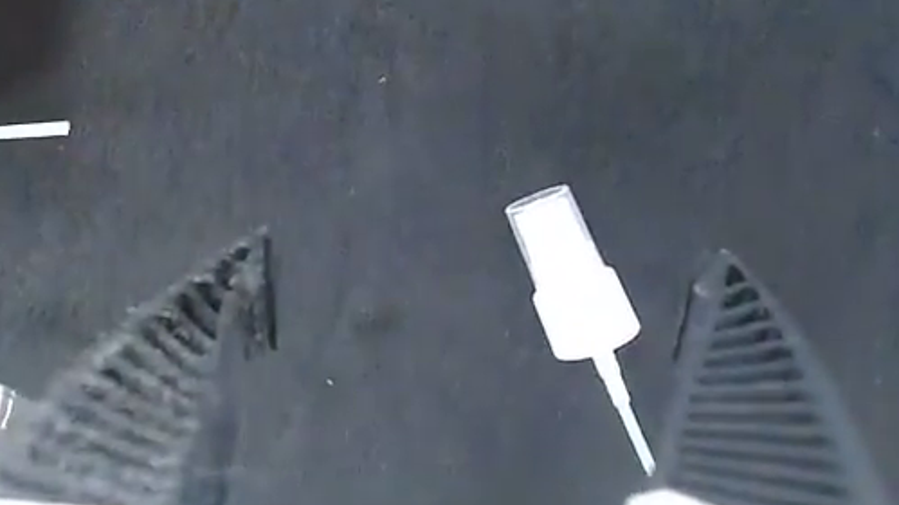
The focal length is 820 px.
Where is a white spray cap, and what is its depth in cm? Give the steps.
Position in the image: (582, 305)
Opposite edges: (552, 350), (635, 315)
Size in the image = sqrt((635 - 552)**2 + (350 - 315)**2) = 90 px
Actual size ~ 2.4 cm
Distance = focal length * actual size / size in the image = 820 * 2.4 / 90 = 21.9 cm
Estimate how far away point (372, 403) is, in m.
0.220
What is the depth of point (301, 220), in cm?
21.8
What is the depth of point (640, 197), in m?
0.225
